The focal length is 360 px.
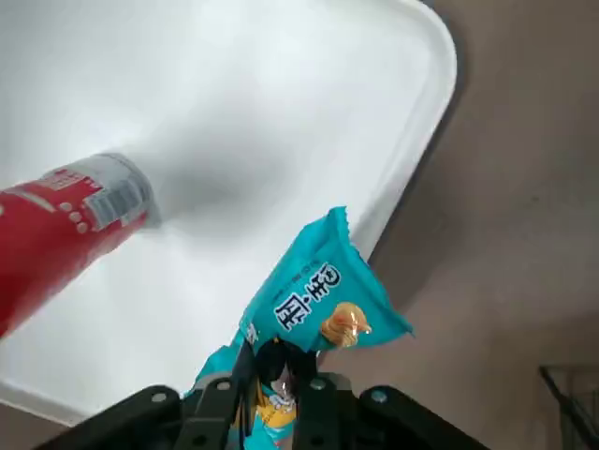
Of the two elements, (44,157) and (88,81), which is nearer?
(88,81)

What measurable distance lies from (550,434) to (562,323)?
0.100 metres

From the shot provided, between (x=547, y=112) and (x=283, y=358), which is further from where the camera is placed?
(x=547, y=112)

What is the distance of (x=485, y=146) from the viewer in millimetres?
191

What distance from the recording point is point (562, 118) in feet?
0.596

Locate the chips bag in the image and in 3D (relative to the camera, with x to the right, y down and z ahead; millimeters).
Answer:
[308, 301], at (3, 27, 129)

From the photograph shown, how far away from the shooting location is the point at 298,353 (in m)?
0.130

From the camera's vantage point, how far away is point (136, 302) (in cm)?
26.2

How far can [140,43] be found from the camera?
0.626 feet

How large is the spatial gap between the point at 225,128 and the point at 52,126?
107 mm

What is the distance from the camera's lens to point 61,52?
0.648 feet

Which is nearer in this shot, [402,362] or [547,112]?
[547,112]

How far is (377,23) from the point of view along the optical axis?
0.571 feet

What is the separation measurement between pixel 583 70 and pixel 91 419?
0.789 ft

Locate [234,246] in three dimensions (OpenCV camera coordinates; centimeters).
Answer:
(-4.3, 1.3, 23.4)

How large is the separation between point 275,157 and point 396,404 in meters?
0.146

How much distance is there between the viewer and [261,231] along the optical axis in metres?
0.227

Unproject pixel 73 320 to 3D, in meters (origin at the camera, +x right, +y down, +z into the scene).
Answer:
(-0.175, 0.072, 0.277)

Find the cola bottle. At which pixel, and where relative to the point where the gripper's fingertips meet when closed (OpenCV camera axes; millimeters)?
(65, 226), offset (-98, -55, 8)
